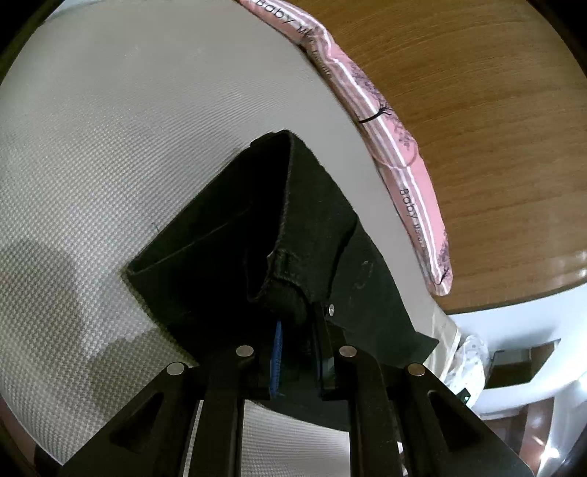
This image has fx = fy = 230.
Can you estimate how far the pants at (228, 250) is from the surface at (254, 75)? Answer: 9.9 in
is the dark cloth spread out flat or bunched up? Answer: it's bunched up and folded over itself.
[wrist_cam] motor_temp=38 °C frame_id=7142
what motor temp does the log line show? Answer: 38 °C
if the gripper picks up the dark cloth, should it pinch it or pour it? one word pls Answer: pinch
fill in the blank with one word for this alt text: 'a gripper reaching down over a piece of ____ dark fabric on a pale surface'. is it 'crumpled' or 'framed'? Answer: crumpled
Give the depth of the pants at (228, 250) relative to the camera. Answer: 5.8 in
